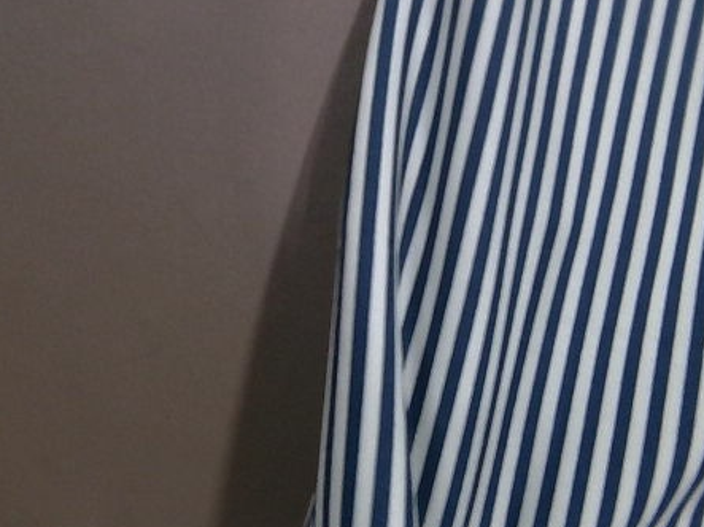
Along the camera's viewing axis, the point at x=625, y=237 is 178 millimeters out.
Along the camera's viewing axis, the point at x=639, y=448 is 173 millimeters out.
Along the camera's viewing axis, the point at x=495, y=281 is 169 millimeters out.
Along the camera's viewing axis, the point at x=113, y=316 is 173 millimeters out.
